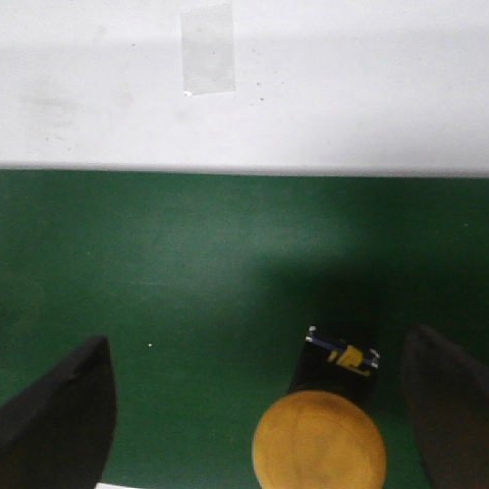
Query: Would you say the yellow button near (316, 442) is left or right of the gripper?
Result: Right
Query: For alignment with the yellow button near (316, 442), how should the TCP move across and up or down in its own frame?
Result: Right 1.5 cm and down 3.7 cm
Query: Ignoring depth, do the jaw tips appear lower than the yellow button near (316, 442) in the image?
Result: No
